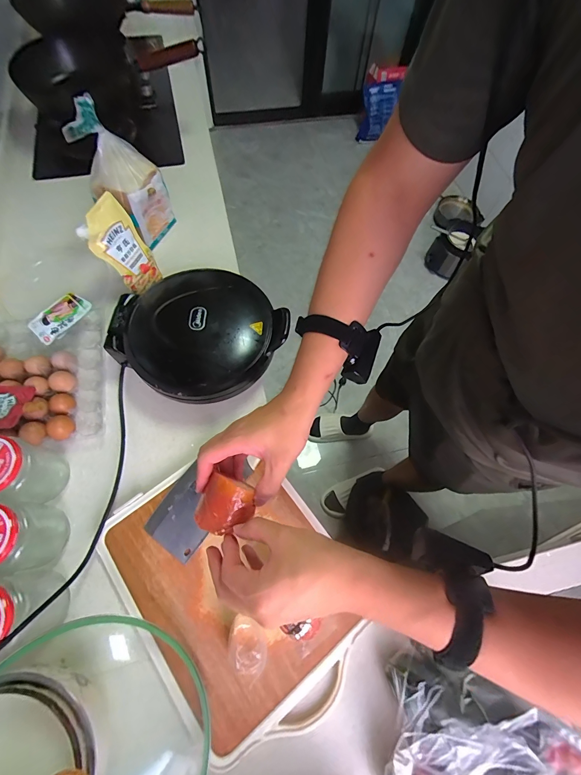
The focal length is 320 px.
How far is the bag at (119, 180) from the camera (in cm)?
69.0
